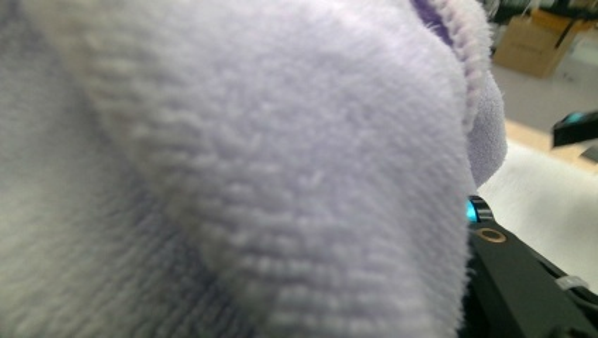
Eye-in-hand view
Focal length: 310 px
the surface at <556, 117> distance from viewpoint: 75.1 in.
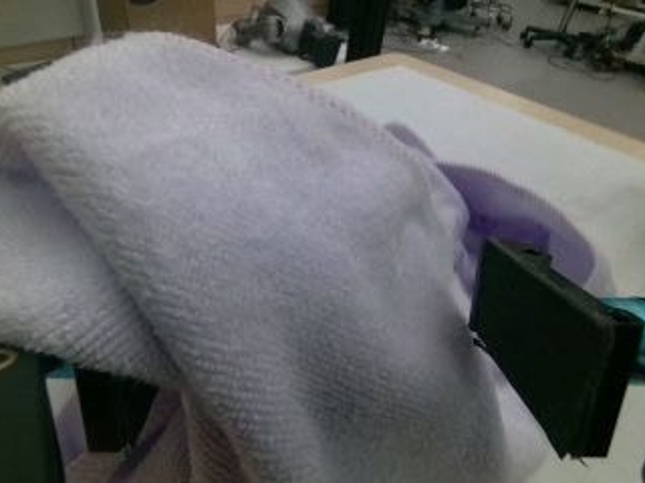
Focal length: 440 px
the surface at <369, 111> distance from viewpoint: 18.1 in.
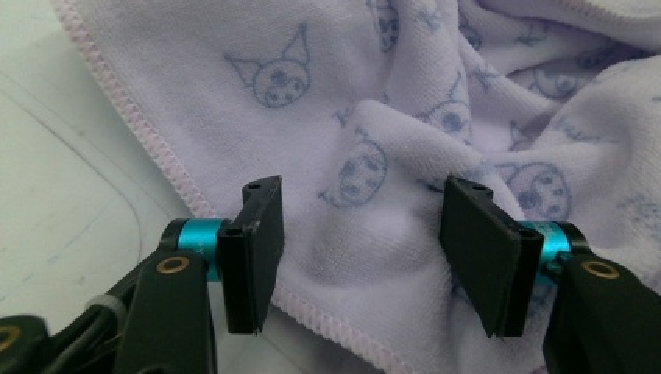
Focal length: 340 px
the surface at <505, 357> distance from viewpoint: 3.2 in.
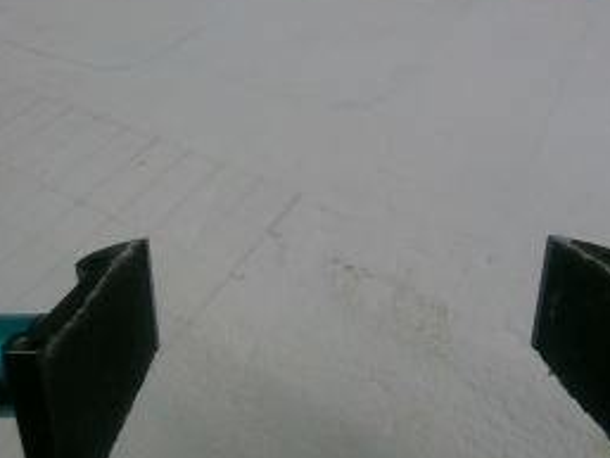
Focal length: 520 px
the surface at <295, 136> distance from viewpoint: 9.3 in.
